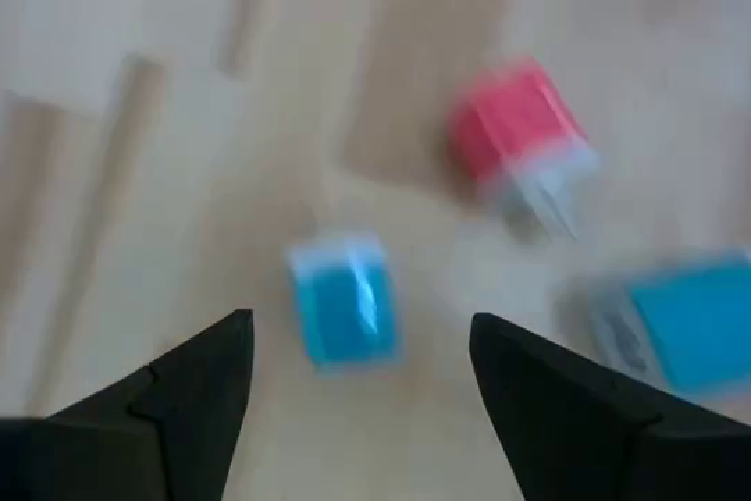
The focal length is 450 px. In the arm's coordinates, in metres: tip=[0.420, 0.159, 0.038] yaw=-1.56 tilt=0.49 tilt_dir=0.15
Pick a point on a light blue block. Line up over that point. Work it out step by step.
Light blue block: at (344, 302)
Spot straight below the gripper: (364, 327)
Gap right in the picture ≈ -0.006 m
Gap up in the picture ≈ 0.007 m
Picture right, in the arm's axes = (cos(yaw), sin(yaw)) = (cos(-1.56), sin(-1.56)) = (0.011, -1.000)
Picture up, in the arm's axes = (-sin(yaw), cos(yaw)) = (1.000, 0.011)
Move = gap right · picture right + gap up · picture up = -0.006 · (0.011, -1.000) + 0.007 · (1.000, 0.011) = (0.007, 0.006) m
Goal = tip + move = (0.420, 0.159) + (0.007, 0.006) = (0.427, 0.165) m
Length of the move = √(0.007² + 0.006²) = 0.009 m
Lined up already (within 0.02 m)? 0.009 < 0.02, so yes
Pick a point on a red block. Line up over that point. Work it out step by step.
Red block: at (516, 128)
Spot straight below the gripper: (364, 327)
Gap right in the picture ≈ 0.044 m
Gap up in the picture ≈ 0.058 m
Picture right, in the arm's axes = (cos(yaw), sin(yaw)) = (cos(-1.56), sin(-1.56)) = (0.011, -1.000)
Picture up, in the arm's axes = (-sin(yaw), cos(yaw)) = (1.000, 0.011)
Move = gap right · picture right + gap up · picture up = 0.044 · (0.011, -1.000) + 0.058 · (1.000, 0.011) = (0.058, -0.043) m
Goal = tip + move = (0.420, 0.159) + (0.058, -0.043) = (0.478, 0.116) m
Length of the move = √(0.058² + (-0.043)²) = 0.072 m
Lined up already (within 0.02 m)? 0.072 ≥ 0.02, so no
